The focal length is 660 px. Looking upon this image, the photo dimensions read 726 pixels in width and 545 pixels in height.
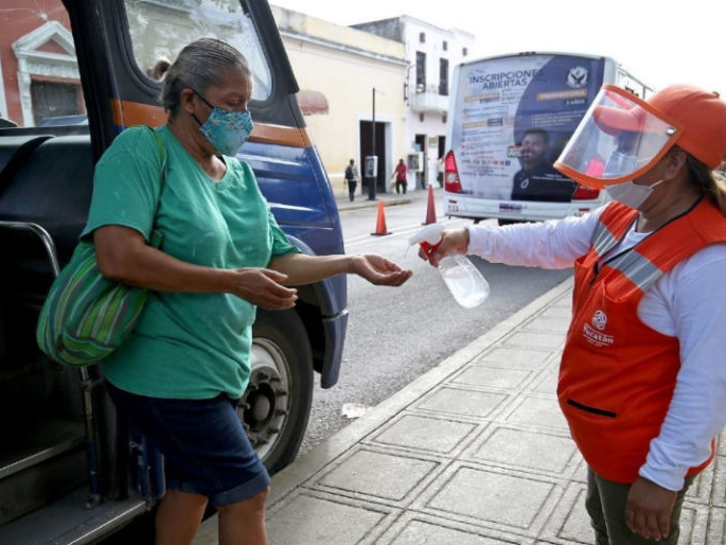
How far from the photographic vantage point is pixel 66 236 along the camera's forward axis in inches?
106

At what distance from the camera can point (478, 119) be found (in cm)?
1084

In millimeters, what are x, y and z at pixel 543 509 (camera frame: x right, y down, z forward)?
(798, 1050, 2945)

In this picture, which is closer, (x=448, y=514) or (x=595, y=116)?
(x=595, y=116)

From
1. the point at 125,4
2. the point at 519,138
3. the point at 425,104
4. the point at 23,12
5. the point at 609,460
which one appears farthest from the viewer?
the point at 425,104

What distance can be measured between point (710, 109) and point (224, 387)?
1.48 meters

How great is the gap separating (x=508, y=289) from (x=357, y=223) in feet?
31.7

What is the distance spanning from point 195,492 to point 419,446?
182 cm

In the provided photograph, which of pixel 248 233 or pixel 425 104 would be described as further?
pixel 425 104

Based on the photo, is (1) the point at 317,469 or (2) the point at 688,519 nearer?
(2) the point at 688,519

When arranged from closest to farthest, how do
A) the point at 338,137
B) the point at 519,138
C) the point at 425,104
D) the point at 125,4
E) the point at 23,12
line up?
the point at 125,4, the point at 23,12, the point at 519,138, the point at 338,137, the point at 425,104

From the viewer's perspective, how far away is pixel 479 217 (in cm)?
1138

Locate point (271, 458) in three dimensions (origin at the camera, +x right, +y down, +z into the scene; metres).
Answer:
(-0.45, 0.92, 3.24)

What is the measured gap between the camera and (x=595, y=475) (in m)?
1.99

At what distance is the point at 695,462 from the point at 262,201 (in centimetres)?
140

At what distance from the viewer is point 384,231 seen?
47.0ft

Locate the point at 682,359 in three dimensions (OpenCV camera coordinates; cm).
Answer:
(76, 21, 160)

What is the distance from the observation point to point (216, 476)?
76.1 inches

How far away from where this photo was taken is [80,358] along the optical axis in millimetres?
1777

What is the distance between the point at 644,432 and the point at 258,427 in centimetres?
182

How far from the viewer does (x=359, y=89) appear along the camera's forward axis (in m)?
29.2

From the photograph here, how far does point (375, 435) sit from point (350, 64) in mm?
26303

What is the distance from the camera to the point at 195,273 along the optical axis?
1718 mm
